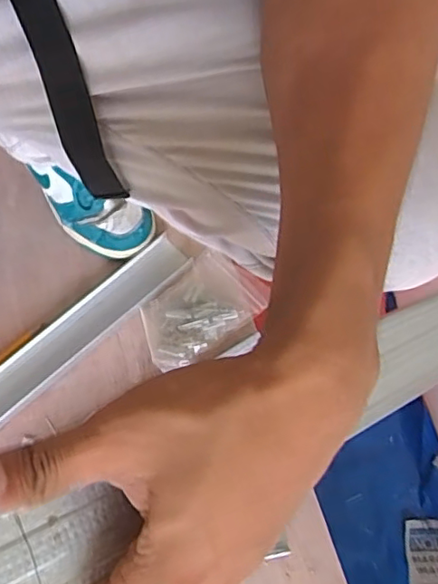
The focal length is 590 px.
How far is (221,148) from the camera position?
1.071ft

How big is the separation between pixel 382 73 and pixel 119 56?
156 millimetres

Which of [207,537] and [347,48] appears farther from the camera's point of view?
[347,48]

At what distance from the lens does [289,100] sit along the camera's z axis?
261 mm

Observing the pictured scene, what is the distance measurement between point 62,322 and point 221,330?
0.182m

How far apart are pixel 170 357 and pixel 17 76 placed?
37.0 cm

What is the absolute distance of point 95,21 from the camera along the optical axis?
32.6cm

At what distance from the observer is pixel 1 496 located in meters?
0.179

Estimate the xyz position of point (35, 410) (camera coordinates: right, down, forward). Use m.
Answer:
(-0.200, 0.129, 0.628)

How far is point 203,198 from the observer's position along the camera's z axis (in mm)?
351

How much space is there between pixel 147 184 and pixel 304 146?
15.1 centimetres

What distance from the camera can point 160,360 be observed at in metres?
0.646

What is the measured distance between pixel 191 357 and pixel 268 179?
0.360 m

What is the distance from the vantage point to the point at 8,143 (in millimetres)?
561

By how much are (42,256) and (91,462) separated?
54.7cm

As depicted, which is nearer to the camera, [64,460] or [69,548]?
[64,460]

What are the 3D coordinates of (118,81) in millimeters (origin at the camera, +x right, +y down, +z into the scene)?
(-57, -117, 331)

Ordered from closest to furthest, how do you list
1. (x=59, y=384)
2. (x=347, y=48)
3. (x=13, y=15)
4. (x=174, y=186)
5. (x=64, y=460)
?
(x=64, y=460) < (x=347, y=48) < (x=13, y=15) < (x=174, y=186) < (x=59, y=384)

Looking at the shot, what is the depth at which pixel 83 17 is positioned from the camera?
32.5cm

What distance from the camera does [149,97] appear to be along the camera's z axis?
33.2 centimetres

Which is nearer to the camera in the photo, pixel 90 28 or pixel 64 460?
pixel 64 460

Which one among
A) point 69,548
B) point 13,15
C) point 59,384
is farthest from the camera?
point 59,384

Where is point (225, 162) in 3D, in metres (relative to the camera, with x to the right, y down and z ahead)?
(0.003, -0.071, 0.327)
